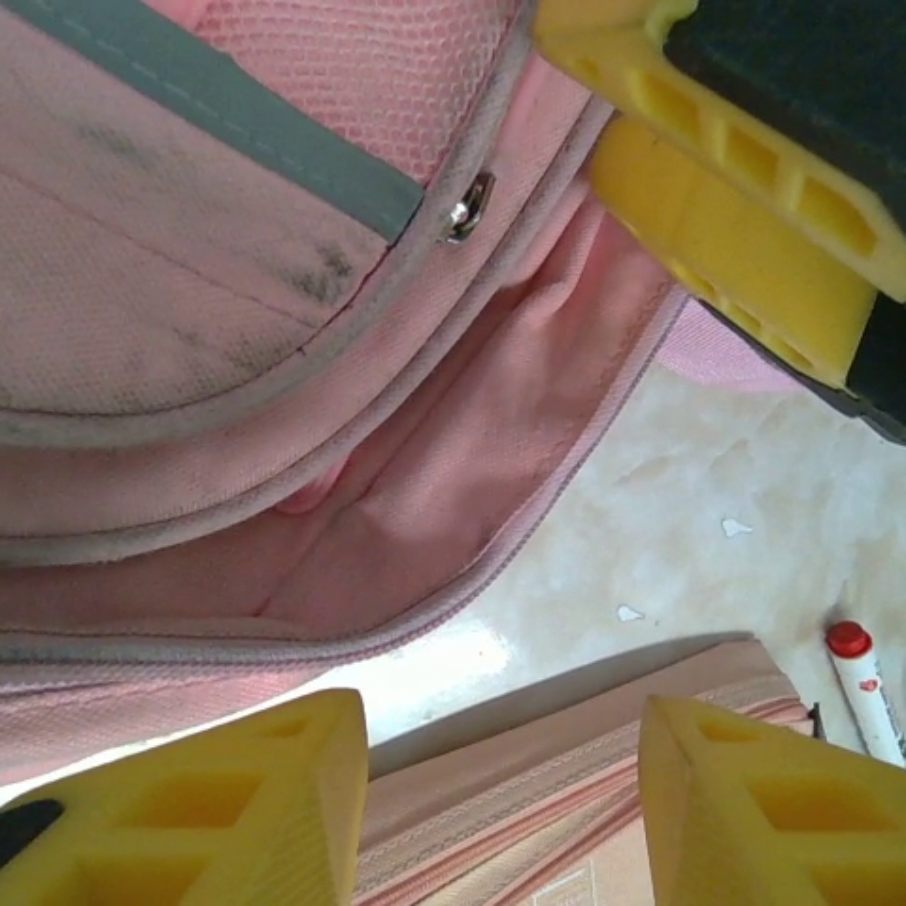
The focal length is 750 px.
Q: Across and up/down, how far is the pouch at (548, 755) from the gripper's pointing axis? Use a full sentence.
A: It's 1.3cm to the right and 9.9cm down in the gripper's frame.
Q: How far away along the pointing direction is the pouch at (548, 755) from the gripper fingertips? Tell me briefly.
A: 8.6cm in the pointing direction.
